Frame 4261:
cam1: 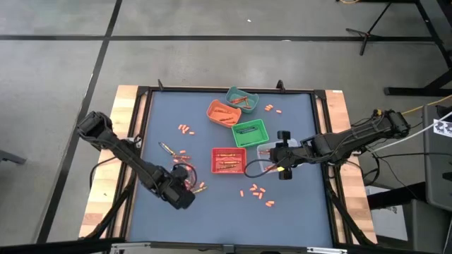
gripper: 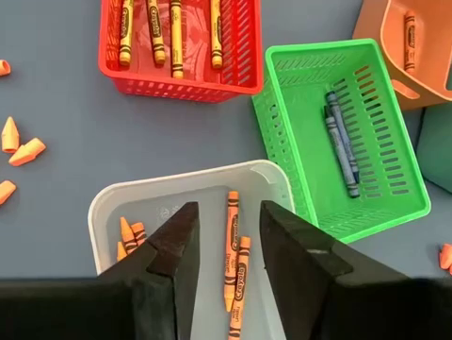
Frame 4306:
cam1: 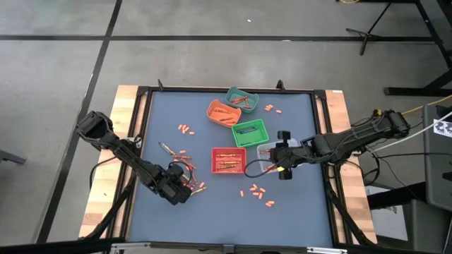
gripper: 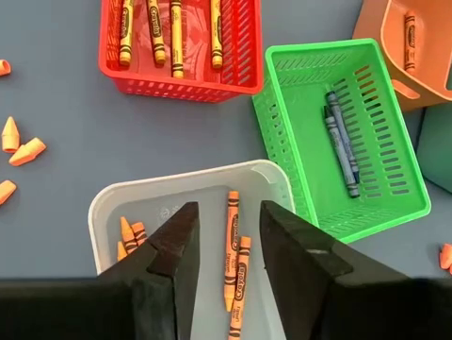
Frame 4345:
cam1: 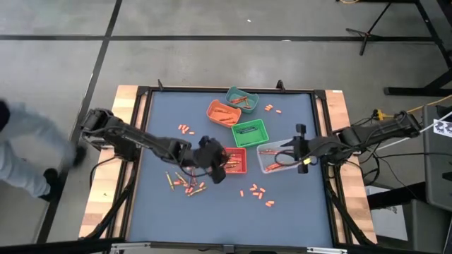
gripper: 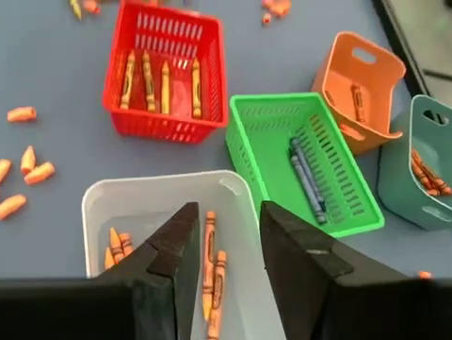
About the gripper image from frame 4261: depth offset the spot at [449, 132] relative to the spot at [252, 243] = 4.7cm
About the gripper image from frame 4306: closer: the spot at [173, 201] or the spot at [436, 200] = the spot at [173, 201]
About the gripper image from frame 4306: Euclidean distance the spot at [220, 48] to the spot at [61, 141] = 15.5cm
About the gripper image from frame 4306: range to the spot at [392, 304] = 4.5cm
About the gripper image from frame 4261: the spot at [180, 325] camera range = 6.7cm
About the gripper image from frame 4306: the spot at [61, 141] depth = 22.0cm
